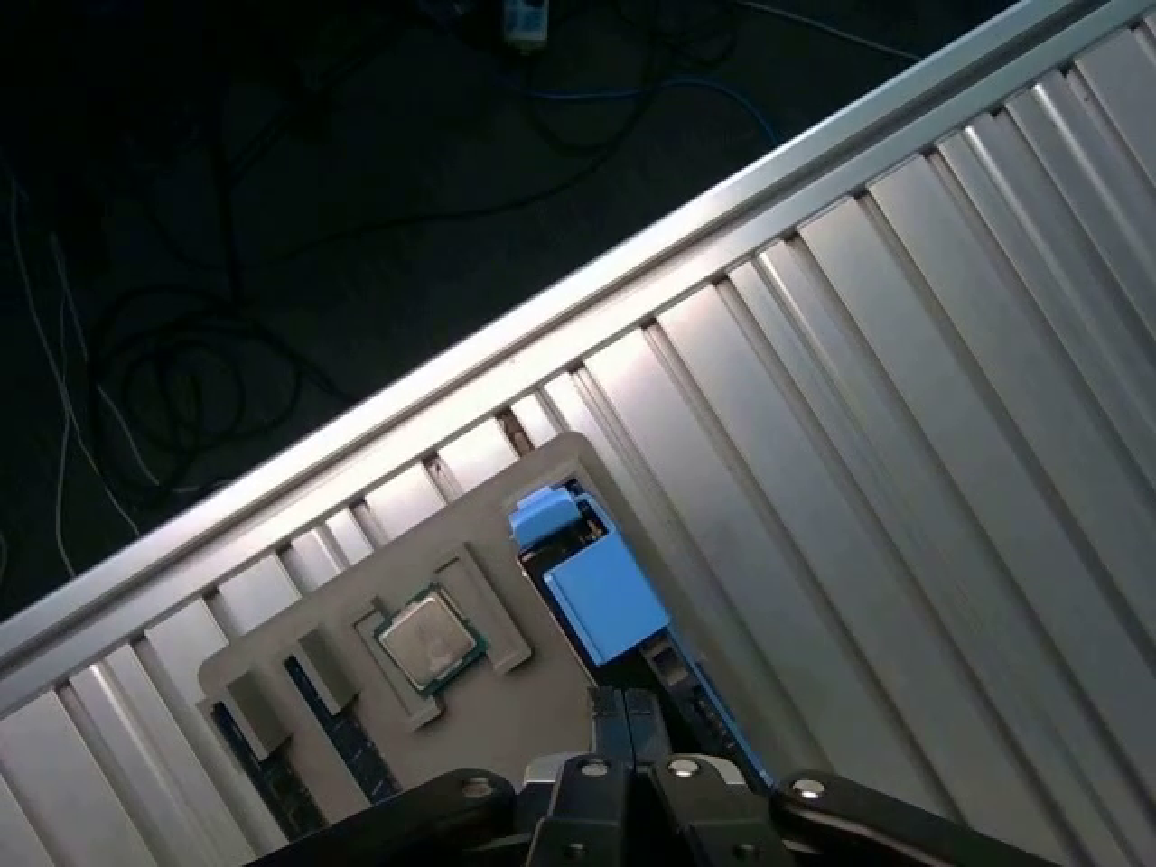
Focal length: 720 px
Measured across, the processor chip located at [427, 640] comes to 34 mm.
